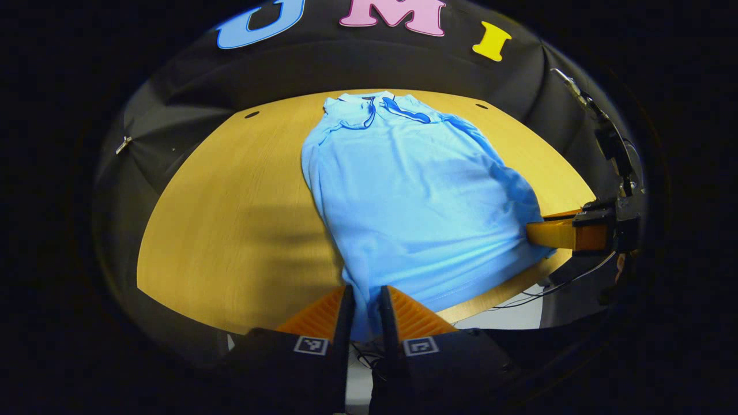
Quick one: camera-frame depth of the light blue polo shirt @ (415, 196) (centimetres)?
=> Around 19.8 centimetres.
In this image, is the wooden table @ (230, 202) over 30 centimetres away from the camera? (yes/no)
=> No.
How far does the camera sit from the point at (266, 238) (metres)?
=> Around 0.167 metres.
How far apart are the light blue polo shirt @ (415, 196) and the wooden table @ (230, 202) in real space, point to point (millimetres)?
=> Around 238 millimetres.
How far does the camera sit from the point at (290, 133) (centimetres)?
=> Around 31.0 centimetres.
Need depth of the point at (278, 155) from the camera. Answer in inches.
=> Around 10.3 inches.
